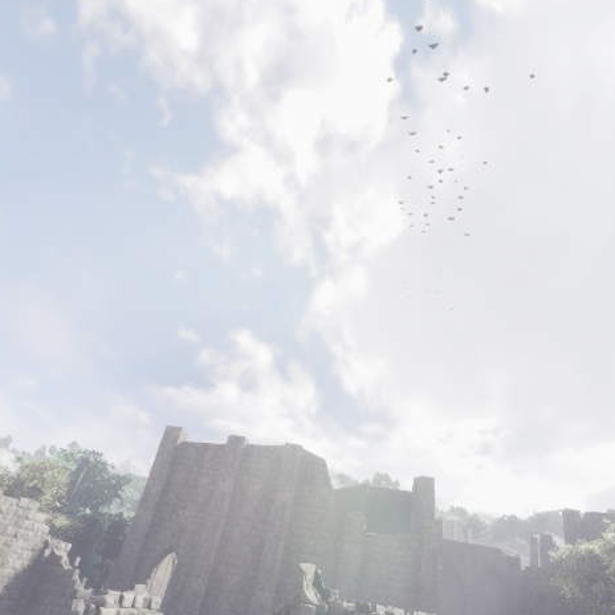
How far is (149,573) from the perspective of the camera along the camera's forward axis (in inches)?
1039

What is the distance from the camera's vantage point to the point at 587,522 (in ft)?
99.4

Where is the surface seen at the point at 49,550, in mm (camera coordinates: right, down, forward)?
(-12906, 12582, 21422)

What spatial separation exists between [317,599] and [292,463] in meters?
13.7

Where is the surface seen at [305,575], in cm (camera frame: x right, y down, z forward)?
(-5, 1061, 1542)

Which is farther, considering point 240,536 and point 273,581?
point 240,536

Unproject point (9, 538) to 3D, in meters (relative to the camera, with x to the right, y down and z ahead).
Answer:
(-13.89, 11.18, 20.22)

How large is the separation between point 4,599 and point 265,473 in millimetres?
14767

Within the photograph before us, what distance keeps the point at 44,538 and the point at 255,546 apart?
1166 centimetres

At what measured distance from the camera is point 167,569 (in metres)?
27.5

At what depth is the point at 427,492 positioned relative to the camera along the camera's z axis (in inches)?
1212

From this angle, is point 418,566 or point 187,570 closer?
point 418,566

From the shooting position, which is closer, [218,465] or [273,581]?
[273,581]

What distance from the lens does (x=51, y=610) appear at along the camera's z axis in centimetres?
1929

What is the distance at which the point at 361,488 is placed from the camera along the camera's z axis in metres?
35.9

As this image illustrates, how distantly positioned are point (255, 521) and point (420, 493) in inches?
503

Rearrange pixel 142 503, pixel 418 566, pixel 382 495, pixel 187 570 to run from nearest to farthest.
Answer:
pixel 418 566, pixel 187 570, pixel 142 503, pixel 382 495

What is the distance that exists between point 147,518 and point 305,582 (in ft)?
56.3

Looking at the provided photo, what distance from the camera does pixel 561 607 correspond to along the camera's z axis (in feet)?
92.1

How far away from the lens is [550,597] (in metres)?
28.8

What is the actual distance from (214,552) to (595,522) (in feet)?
95.9

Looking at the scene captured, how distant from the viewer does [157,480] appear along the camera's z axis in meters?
29.7

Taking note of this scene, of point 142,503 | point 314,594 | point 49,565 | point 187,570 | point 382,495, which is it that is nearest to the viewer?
point 314,594
